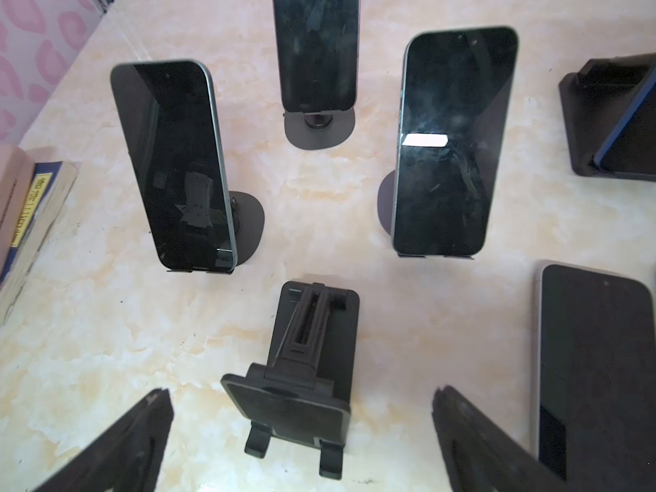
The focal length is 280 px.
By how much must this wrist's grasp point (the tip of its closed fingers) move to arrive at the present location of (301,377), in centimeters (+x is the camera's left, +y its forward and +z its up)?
(0.5, 5.8, -1.8)

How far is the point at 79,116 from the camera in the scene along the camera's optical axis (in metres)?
0.358

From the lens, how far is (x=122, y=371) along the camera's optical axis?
23.3 centimetres

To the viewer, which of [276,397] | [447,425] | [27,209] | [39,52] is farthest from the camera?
[39,52]

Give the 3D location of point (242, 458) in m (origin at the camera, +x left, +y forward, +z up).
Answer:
(0.066, 0.206, -0.153)

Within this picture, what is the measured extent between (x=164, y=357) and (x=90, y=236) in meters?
0.168

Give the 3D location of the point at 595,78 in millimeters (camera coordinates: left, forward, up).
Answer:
(-259, 298, 153)

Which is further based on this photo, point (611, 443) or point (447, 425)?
point (611, 443)

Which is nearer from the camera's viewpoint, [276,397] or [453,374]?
[276,397]

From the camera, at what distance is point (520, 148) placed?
0.293 meters

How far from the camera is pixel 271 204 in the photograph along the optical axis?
0.287 metres

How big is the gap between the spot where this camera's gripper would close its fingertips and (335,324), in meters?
0.139

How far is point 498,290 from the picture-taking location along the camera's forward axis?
244 millimetres

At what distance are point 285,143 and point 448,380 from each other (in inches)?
10.53

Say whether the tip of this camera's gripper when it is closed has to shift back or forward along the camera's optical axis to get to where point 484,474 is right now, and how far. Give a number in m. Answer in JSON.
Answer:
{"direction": "back", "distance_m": 0.020}

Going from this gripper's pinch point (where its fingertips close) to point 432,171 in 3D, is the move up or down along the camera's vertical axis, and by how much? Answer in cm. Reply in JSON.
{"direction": "up", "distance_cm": 10.3}

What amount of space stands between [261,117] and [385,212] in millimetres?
189

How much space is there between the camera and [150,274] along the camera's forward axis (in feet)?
0.874

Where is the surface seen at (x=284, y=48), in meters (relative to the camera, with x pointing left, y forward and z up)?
(0.039, 0.238, 0.162)

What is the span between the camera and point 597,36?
0.339m

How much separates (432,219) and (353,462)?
0.180 m

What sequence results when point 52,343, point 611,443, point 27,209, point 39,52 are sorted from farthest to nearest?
point 39,52, point 27,209, point 52,343, point 611,443

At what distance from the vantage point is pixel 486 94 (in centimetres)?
19.9

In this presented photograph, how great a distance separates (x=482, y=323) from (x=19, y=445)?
0.407 meters

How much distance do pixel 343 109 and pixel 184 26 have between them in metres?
0.351

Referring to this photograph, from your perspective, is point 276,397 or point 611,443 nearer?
point 276,397

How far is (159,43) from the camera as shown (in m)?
0.404
